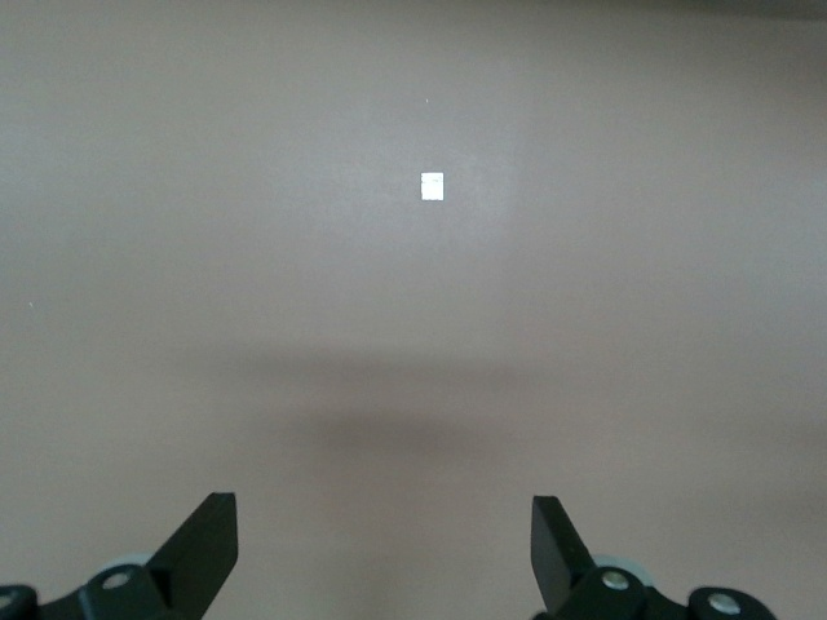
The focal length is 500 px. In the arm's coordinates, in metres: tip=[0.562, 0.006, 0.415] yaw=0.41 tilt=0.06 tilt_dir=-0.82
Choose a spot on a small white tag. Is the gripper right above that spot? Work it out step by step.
Small white tag: pixel (432, 180)
Going straight down, the gripper lands at: (401, 317)
Error right in the picture ≈ 0.038 m
Error up in the picture ≈ 0.153 m
Picture right, in the arm's axes = (cos(yaw), sin(yaw)) = (cos(0.41), sin(0.41)) = (0.917, 0.399)
Picture up, in the arm's axes = (-sin(yaw), cos(yaw)) = (-0.399, 0.917)
Move = error right · picture right + error up · picture up = 0.038 · (0.917, 0.399) + 0.153 · (-0.399, 0.917) = (-0.026, 0.155) m
Target = tip + move = (0.562, 0.006) + (-0.026, 0.155) = (0.536, 0.161) m
Length of the move = √((-0.026)² + 0.155²) = 0.157 m
Lined up (within 0.02 m)? 0.157 ≥ 0.02, so no
